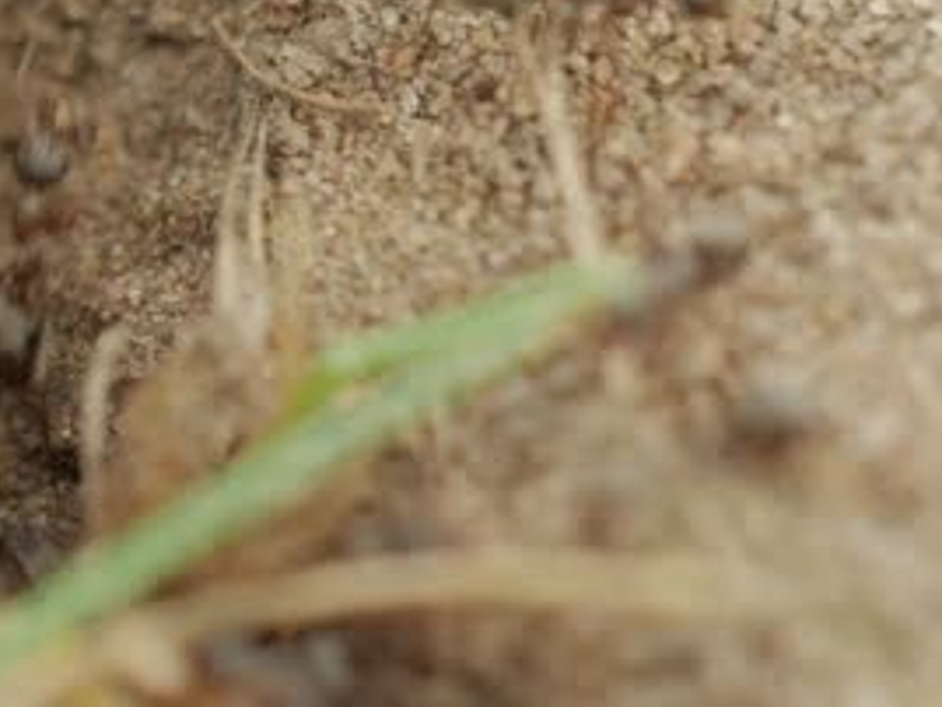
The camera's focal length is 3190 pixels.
Give me the range from the camera to the dry grass stalk at (481, 589).
2.7 inches
I need to know which of point (845, 285) and point (113, 89) is farther from the camera.
point (113, 89)
Give me the depth of point (57, 134).
3.8 inches
Need depth of point (800, 222) from the camera.
3.1 inches
how far between the dry grass stalk at (481, 589) and point (113, 89)
1.2 inches
What's the spatial distance between point (57, 134) and point (845, 285)?
1.1 inches
